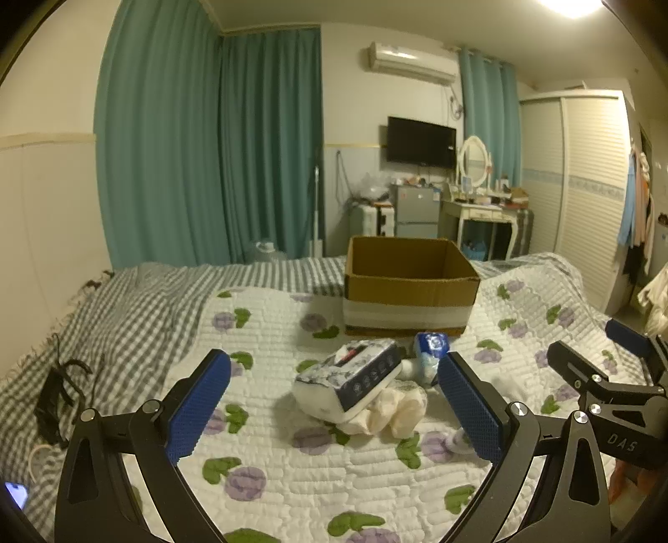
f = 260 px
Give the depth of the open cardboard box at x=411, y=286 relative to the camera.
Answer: 351 millimetres
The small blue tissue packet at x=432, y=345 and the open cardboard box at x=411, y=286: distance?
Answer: 88 millimetres
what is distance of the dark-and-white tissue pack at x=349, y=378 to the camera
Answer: 241 millimetres
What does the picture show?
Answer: A bedroom seen from behind black gripper jaws, with an open cardboard box and some soft packets on a bed.
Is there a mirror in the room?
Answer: Yes, an oval one.
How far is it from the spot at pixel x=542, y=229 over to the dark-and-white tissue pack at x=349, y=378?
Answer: 2742 millimetres
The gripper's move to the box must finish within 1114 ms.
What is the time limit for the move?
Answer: The move must finish within 1114 ms.
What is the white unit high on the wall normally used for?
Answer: Cooling or heating the room
